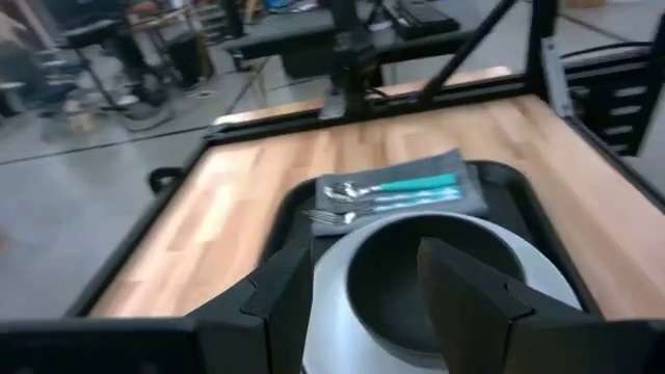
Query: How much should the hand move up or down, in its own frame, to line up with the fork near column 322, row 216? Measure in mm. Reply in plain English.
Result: The up/down move of the end effector in its own frame that lines it up with the fork near column 322, row 216 is 150 mm down.
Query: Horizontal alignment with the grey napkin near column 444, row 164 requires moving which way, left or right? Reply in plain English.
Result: To center on the grey napkin near column 444, row 164, the arm must translate right.
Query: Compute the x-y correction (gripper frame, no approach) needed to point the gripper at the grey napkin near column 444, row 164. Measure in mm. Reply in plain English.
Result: The in-plane displacement from the gripper axis to the grey napkin near column 444, row 164 amounts to 152 mm to the right and 82 mm down.
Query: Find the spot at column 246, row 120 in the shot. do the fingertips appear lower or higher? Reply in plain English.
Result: In the shot, the fingertips appear lower than the spot at column 246, row 120.
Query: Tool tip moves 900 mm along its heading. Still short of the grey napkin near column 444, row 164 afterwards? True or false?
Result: False
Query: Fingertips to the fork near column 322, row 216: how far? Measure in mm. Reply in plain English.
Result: Measured at the fingertips, my distance to the fork near column 322, row 216 is 388 mm.
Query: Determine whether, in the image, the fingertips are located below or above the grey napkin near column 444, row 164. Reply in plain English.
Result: In the image, the fingertips are below the grey napkin near column 444, row 164.
